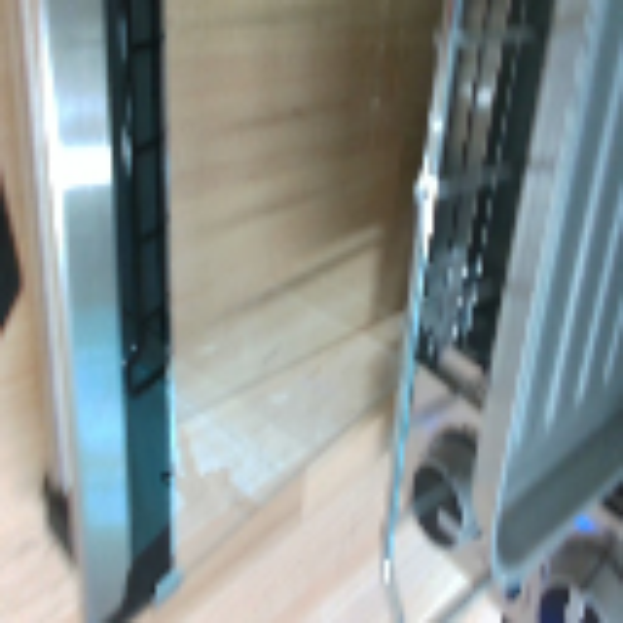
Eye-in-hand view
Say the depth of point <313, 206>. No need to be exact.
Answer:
Point <313, 206> sits about 244 mm away.
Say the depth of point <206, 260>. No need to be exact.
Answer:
Point <206, 260> sits about 213 mm away.
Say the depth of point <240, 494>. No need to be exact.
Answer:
Point <240, 494> sits about 262 mm away.
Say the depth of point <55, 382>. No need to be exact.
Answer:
Point <55, 382> sits about 170 mm away.
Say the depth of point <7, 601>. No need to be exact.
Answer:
Point <7, 601> sits about 196 mm away.
